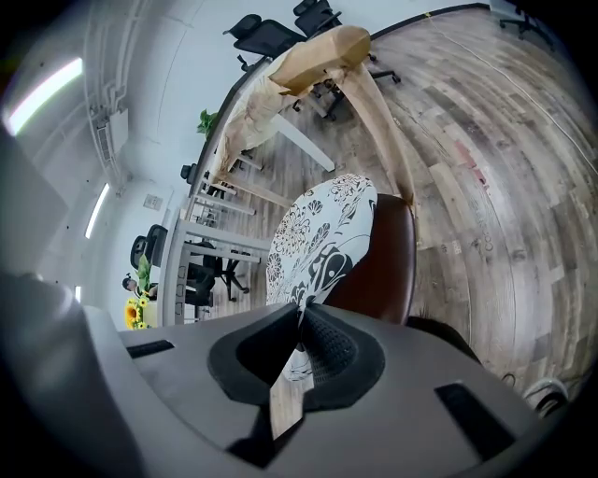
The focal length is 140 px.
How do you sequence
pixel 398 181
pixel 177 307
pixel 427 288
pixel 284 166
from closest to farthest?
1. pixel 398 181
2. pixel 427 288
3. pixel 177 307
4. pixel 284 166

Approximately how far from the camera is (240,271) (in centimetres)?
161.9

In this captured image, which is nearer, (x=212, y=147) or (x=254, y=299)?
(x=212, y=147)

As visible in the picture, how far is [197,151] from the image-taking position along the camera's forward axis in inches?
102.21

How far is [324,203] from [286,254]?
17.2 centimetres

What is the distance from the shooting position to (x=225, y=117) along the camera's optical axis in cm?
51.3

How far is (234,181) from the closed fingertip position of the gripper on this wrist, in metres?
0.343

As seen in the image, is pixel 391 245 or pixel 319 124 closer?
pixel 391 245

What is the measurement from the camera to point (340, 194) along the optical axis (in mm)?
300

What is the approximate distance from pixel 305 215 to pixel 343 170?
669 millimetres

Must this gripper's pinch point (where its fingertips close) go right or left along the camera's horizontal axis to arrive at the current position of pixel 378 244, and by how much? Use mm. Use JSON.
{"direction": "right", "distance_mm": 150}

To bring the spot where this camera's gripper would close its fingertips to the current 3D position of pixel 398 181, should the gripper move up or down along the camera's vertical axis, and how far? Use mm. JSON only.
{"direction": "up", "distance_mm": 134}

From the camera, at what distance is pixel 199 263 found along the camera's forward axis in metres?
1.127

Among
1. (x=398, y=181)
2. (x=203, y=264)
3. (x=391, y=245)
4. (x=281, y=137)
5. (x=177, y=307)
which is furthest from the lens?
(x=281, y=137)

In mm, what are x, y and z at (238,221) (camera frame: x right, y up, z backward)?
(-934, 195, -2035)

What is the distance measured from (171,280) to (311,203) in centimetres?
63.8

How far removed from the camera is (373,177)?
701 millimetres

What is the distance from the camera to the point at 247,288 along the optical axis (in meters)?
1.370

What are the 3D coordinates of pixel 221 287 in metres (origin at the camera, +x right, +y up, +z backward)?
(-1.262, -0.844, -2.029)

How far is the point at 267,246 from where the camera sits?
85.8 cm

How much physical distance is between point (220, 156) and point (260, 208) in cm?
136.6

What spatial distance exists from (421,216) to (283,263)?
0.607 m

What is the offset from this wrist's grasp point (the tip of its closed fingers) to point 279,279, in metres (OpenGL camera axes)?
(-0.051, -0.074, -0.278)

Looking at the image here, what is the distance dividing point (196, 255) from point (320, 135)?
157.4 centimetres

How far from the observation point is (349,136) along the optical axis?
87.1 centimetres

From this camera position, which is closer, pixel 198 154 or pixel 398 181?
pixel 398 181

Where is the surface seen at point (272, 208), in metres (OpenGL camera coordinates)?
(-0.283, 0.261, -1.391)
